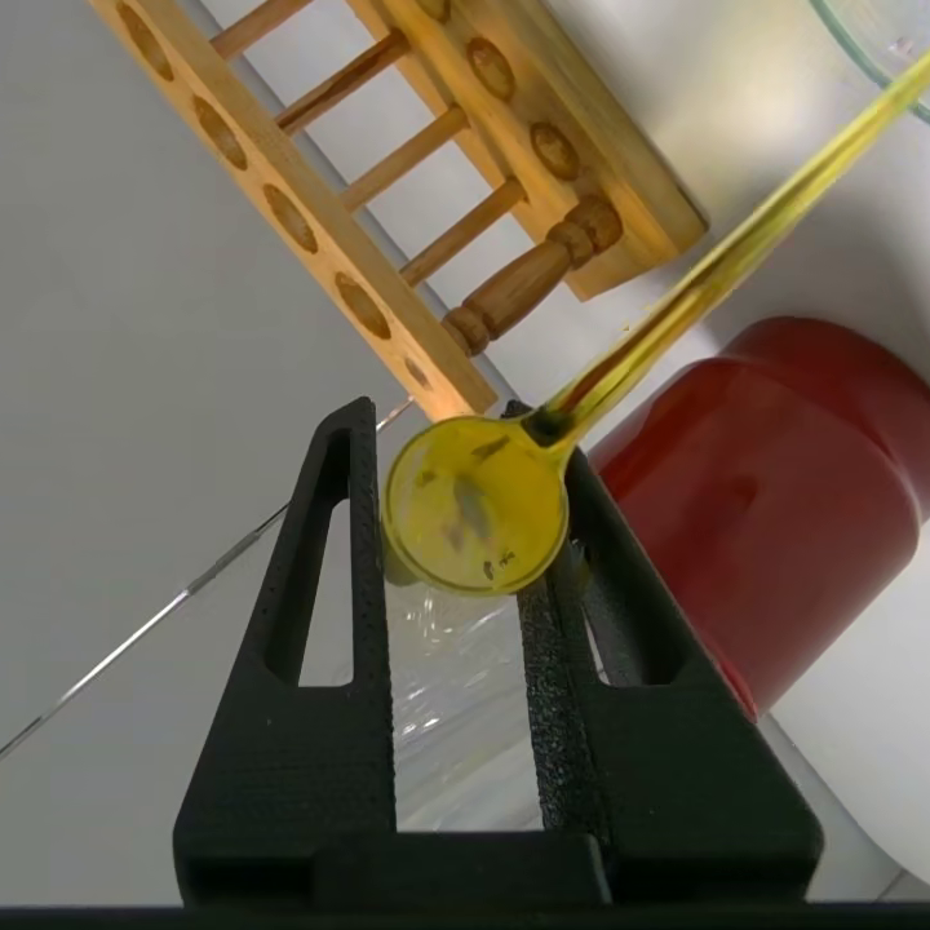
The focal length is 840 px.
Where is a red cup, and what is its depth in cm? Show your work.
Pixel: (785, 463)
Edge pixels: (683, 370), (877, 594)
Size in pixels = sqrt((877 - 683)**2 + (594 - 370)**2) = 296 px
Actual size ~ 7.4 cm
Depth = focal length * actual size / size in pixels = 840 * 7.4 / 296 = 21.0 cm
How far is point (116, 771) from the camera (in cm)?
41.2
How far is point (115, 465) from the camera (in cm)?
41.0
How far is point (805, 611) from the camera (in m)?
0.19
